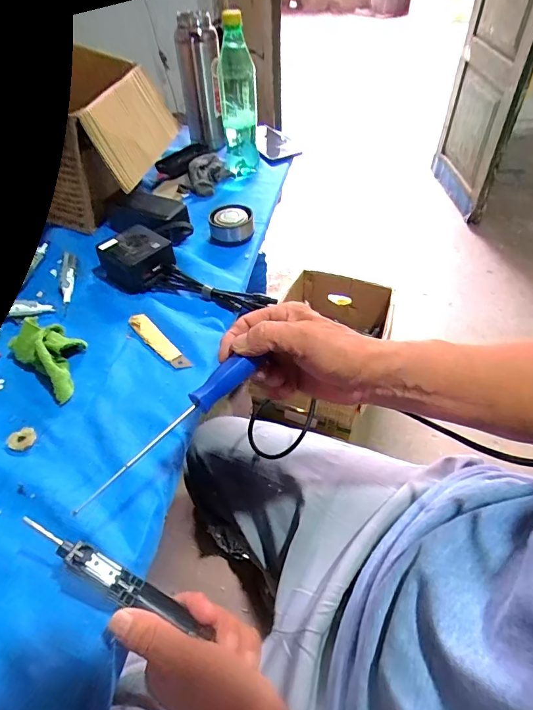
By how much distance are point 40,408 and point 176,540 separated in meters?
0.625

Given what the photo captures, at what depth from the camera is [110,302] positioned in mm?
526

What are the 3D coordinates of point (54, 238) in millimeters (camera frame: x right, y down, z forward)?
(-327, -179, 621)

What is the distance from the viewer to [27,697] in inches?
10.69

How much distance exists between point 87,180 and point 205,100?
14.03 inches

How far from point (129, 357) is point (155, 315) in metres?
0.068

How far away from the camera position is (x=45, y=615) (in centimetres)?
30.0

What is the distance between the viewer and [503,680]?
8.64 inches

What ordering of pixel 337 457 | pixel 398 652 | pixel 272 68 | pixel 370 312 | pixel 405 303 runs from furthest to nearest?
pixel 272 68, pixel 405 303, pixel 370 312, pixel 337 457, pixel 398 652

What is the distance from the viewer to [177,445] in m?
0.388

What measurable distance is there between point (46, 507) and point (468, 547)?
34.0cm

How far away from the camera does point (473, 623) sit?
261 mm

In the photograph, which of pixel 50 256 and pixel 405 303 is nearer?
pixel 50 256

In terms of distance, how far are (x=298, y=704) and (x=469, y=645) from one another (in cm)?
15.2

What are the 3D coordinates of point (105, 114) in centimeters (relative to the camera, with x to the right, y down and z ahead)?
(-21.8, -32.6, 54.3)

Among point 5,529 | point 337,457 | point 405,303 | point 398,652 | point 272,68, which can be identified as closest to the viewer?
point 398,652

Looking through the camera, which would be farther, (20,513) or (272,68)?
(272,68)

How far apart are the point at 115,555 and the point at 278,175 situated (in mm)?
664

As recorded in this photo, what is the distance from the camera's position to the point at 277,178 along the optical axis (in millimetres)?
743

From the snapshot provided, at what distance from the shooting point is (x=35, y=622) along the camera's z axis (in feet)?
0.976

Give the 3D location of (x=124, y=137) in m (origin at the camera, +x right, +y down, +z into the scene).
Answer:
(-0.205, -0.313, 0.577)

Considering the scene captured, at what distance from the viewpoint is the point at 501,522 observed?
1.030 ft

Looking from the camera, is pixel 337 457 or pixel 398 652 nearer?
pixel 398 652
